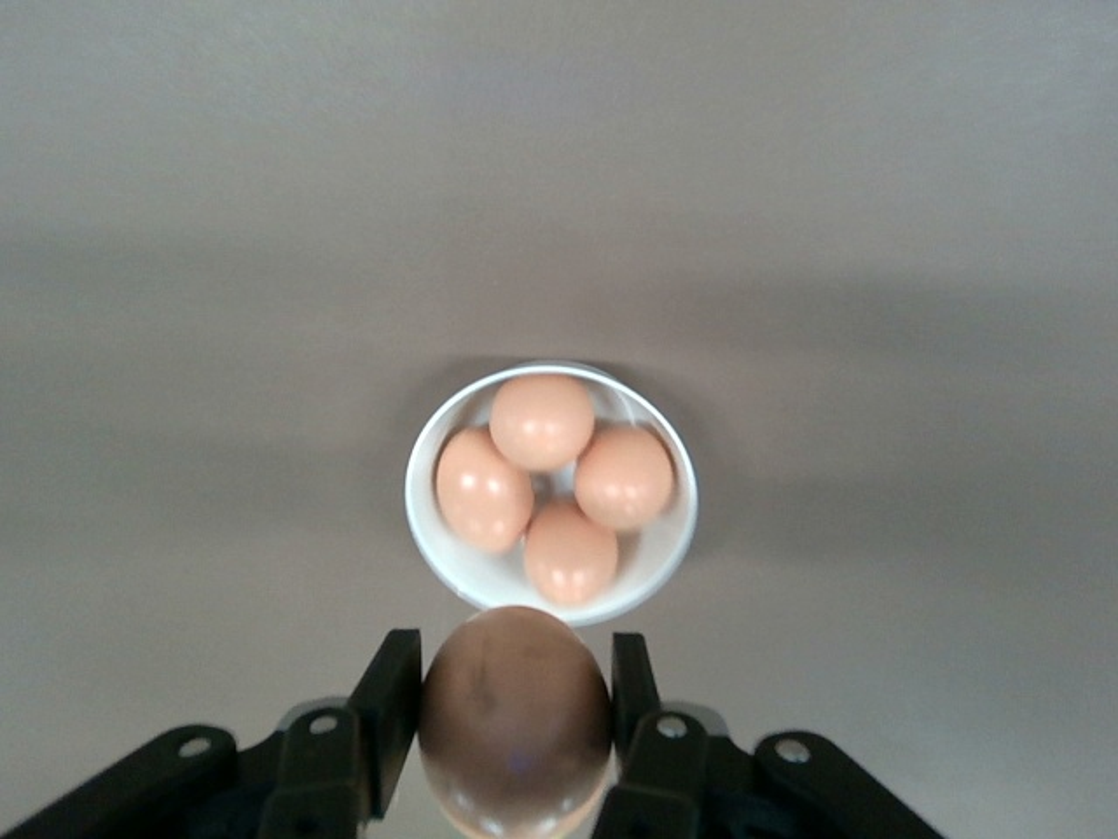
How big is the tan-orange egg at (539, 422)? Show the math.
Physical span ~ 4.0 cm
Opposite edges: (489, 422), (593, 422)
Span in pixels = 593 - 489 = 104 px
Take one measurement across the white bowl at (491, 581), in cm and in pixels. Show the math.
Physical span ~ 12.0 cm
Opposite edges: (410, 462), (696, 517)
Span in pixels = sqrt((696 - 410)**2 + (517 - 462)**2) = 291 px
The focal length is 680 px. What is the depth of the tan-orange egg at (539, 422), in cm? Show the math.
Depth = focal length * physical span / span in pixels = 680 * 4.0 / 104 = 26.2 cm
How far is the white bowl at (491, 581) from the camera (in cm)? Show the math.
Depth = focal length * physical span / span in pixels = 680 * 12.0 / 291 = 28.0 cm
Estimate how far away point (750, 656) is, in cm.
35.8
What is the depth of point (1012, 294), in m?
0.28
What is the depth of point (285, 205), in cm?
27.9
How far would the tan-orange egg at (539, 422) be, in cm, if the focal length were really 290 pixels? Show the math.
Depth = focal length * physical span / span in pixels = 290 * 4.0 / 104 = 11.2 cm
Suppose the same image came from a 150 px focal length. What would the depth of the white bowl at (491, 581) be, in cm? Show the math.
Depth = focal length * physical span / span in pixels = 150 * 12.0 / 291 = 6.2 cm
